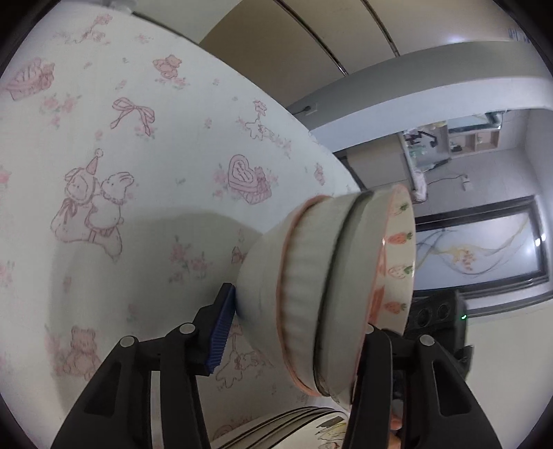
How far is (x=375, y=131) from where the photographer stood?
0.991m

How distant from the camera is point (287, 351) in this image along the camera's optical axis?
83mm

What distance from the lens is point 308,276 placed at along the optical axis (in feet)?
0.255

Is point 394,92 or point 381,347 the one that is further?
point 394,92

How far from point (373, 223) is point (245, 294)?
0.227 ft

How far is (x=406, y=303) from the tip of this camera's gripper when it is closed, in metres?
0.100

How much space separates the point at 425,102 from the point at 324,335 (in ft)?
3.838

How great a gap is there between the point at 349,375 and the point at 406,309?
3.90 inches

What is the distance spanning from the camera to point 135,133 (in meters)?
0.087

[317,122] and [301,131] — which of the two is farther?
[317,122]

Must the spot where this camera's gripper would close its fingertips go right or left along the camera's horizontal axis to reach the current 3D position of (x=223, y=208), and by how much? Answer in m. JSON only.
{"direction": "left", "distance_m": 0.032}

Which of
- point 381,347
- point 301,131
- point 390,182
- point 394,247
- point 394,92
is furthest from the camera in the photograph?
point 390,182

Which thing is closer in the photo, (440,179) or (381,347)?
(381,347)

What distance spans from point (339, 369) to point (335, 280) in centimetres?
3.5

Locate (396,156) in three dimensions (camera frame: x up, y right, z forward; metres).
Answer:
(0.475, 0.754, 1.111)

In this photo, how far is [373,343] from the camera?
0.066 metres

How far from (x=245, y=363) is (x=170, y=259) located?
0.272ft

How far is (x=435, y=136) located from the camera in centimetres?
114.4

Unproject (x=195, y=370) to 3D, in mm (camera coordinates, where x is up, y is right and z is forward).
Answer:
(-51, -30, 63)

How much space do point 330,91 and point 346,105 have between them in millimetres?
231

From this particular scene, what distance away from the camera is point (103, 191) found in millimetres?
74

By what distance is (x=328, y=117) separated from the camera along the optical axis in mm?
1025

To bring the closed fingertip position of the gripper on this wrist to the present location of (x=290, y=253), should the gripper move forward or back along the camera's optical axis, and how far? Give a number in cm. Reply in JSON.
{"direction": "back", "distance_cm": 4.3}

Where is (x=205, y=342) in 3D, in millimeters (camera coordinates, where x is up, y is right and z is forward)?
(-43, -27, 72)

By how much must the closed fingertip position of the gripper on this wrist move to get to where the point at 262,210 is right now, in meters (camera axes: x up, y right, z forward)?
(0.051, -0.009, 0.025)

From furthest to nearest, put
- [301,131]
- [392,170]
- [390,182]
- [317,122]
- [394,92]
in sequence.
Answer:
[390,182], [392,170], [317,122], [394,92], [301,131]

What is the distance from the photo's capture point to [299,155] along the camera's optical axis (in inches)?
8.17
